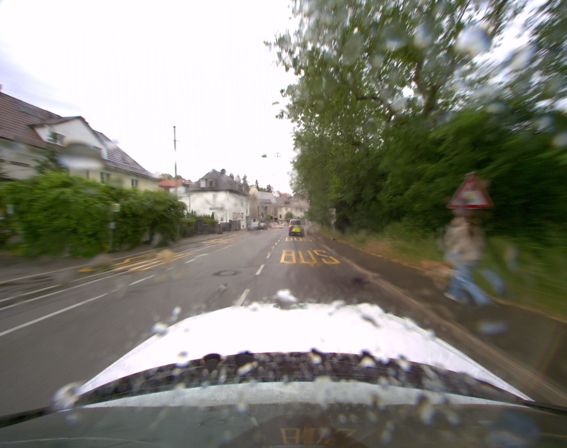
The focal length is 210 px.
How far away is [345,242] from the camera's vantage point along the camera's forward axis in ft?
47.4

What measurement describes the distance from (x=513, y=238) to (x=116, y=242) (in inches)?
657

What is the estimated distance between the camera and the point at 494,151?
20.8ft

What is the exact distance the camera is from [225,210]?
38.7 metres

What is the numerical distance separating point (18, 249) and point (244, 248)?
12.0m

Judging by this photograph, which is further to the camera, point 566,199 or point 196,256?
point 196,256

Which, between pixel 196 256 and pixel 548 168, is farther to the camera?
pixel 196 256

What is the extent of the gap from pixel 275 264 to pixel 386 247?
14.5 feet

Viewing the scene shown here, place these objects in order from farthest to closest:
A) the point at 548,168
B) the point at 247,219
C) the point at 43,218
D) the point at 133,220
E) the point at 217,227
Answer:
1. the point at 247,219
2. the point at 217,227
3. the point at 133,220
4. the point at 43,218
5. the point at 548,168

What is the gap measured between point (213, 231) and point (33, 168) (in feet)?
51.4

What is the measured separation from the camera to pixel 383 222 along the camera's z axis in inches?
532

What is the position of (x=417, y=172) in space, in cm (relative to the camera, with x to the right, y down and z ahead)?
(470, -182, 770)

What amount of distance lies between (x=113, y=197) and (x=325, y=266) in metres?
12.6

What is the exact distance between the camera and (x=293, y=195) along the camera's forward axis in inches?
1673

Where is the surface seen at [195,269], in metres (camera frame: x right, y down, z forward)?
(-3.08, 1.55, 7.12)

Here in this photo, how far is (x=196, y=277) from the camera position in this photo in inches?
242

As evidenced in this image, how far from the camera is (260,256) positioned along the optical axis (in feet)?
31.8

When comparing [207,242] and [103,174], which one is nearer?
[207,242]

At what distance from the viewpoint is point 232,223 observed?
3527 cm

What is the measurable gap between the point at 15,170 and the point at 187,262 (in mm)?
17026

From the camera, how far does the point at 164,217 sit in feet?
52.4

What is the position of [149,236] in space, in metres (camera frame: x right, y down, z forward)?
(-9.96, 0.96, 15.28)

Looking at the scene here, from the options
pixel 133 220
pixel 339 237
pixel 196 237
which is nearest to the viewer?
pixel 133 220
